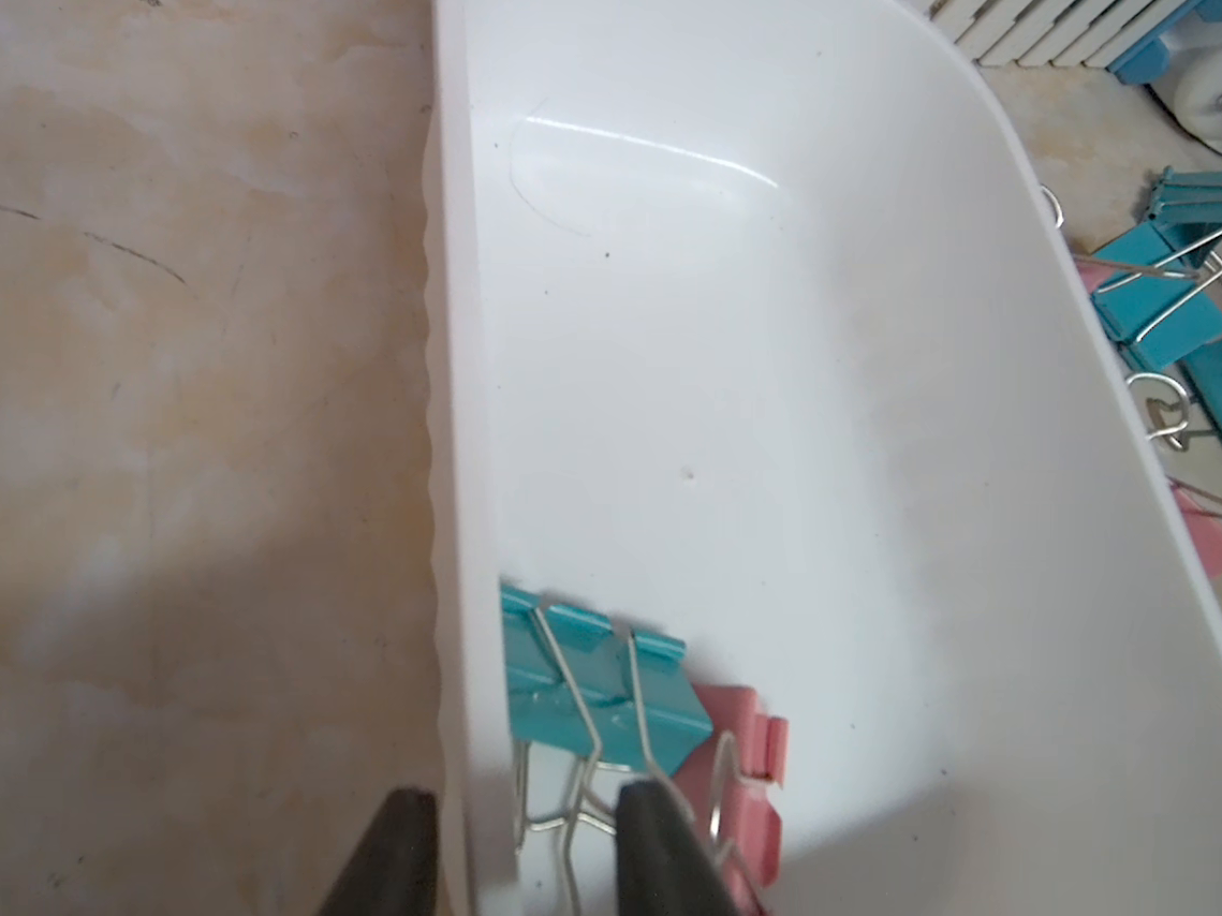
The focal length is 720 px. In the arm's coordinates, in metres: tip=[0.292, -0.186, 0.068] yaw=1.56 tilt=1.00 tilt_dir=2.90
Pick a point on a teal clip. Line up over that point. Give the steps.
Teal clip: at (590, 638)
Spot straight below the gripper: (514, 826)
Offset right in the picture: about 0.034 m
Offset up in the picture: about 0.034 m
Picture right, in the arm's axes = (cos(yaw), sin(yaw)) = (cos(1.56), sin(1.56)) = (0.011, 1.000)
Picture up, in the arm's axes = (-sin(yaw), cos(yaw)) = (-1.000, 0.011)
Move = offset right * picture right + offset up * picture up = 0.034 * (0.011, 1.000) + 0.034 * (-1.000, 0.011) = (-0.034, 0.034) m
New position = tip + move = (0.292, -0.186) + (-0.034, 0.034) = (0.258, -0.152) m
Length of the move = sqrt((-0.034)^2 + 0.034^2) = 0.048 m
Lined up already (within 0.02 m)? 0.048 >= 0.02, so no
